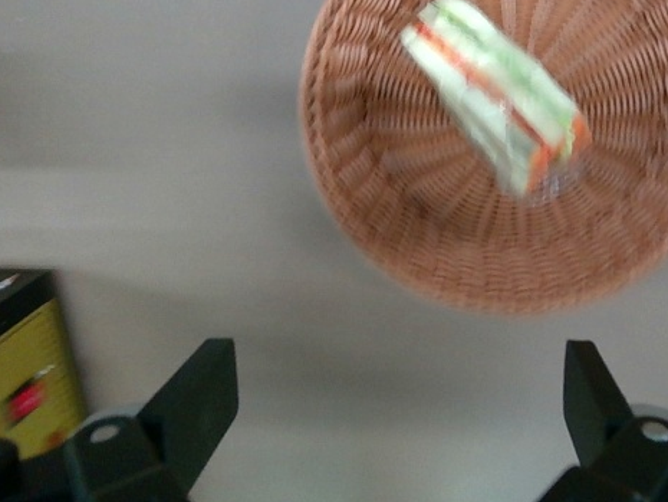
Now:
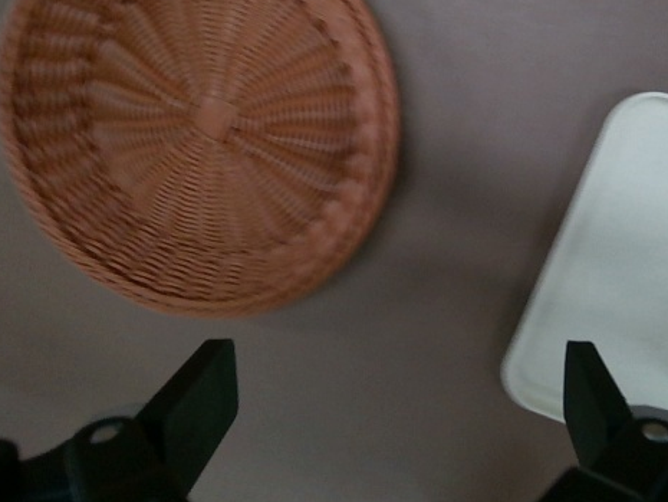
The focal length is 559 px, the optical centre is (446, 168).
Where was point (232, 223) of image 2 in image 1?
[551, 209]
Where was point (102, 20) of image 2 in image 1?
[372, 49]
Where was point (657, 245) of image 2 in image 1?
out of view
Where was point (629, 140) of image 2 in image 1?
out of view
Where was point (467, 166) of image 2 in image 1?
out of view
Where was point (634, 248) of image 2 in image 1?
out of view
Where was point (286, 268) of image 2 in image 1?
[636, 233]
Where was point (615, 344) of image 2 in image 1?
out of view
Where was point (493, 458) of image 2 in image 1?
out of view
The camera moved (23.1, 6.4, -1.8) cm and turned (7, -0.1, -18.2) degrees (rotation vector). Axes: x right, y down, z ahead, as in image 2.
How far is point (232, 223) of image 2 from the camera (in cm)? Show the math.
Match in image 1: (551, 209)
Lens distortion: small
With the camera's turn undone = (551, 209) rotated by (-7, 0.1, 18.2) degrees = (525, 309)
Shift in x = 525 - 232 = 293 px
Pixels from centre = 525 - 446 = 79 px
Depth = (focal length × move right - pixels from centre × move ahead) / shift = (559 × 23.1 - 79 × (-1.8)) / 293 = (12912.9 - (-142.2)) / 293 = 13055.1 / 293 = 44.6 cm
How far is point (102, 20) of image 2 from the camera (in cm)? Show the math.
Match in image 1: (372, 49)
Lens distortion: small
With the camera's turn undone = (372, 49) rotated by (-7, 0.1, 18.2) degrees = (404, 101)
Shift in x = 404 - 102 = 302 px
Pixels from centre = 404 - 446 = -42 px
Depth = (focal length × move right - pixels from centre × move ahead) / shift = (559 × 23.1 - (-42) × (-1.8)) / 302 = (12912.9 - 75.6) / 302 = 12837.3 / 302 = 42.5 cm
